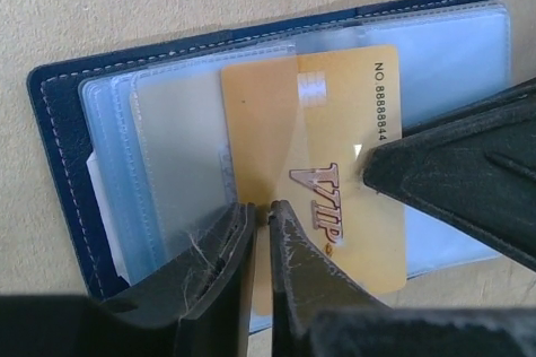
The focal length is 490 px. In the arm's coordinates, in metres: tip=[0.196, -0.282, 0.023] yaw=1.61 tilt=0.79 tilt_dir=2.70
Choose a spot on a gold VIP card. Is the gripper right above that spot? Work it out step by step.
Gold VIP card: pixel (331, 127)
Spot straight below the gripper: (244, 199)
Offset right in the picture ≈ 0.022 m
Offset up in the picture ≈ 0.025 m
Picture right, in the arm's axes = (cos(yaw), sin(yaw)) = (cos(1.61), sin(1.61)) = (-0.039, 0.999)
Picture up, in the arm's axes = (-sin(yaw), cos(yaw)) = (-0.999, -0.039)
Move = offset right · picture right + offset up · picture up = 0.022 · (-0.039, 0.999) + 0.025 · (-0.999, -0.039) = (-0.026, 0.021) m
Target = tip + move = (0.196, -0.282) + (-0.026, 0.021) = (0.170, -0.261) m
Distance to move = √((-0.026)² + 0.021²) = 0.033 m
Lined up (within 0.02 m)? 0.033 ≥ 0.02, so no
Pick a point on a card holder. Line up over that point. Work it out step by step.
Card holder: pixel (54, 114)
Spot straight below the gripper: (244, 199)
Offset right in the picture ≈ -0.055 m
Offset up in the picture ≈ 0.031 m
Picture right, in the arm's axes = (cos(yaw), sin(yaw)) = (cos(1.61), sin(1.61)) = (-0.039, 0.999)
Picture up, in the arm's axes = (-sin(yaw), cos(yaw)) = (-0.999, -0.039)
Move = offset right · picture right + offset up · picture up = -0.055 · (-0.039, 0.999) + 0.031 · (-0.999, -0.039) = (-0.029, -0.056) m
Target = tip + move = (0.196, -0.282) + (-0.029, -0.056) = (0.167, -0.338) m
Distance to move = √((-0.029)² + (-0.056)²) = 0.063 m
Already lined up (within 0.02 m)? 0.063 ≥ 0.02, so no
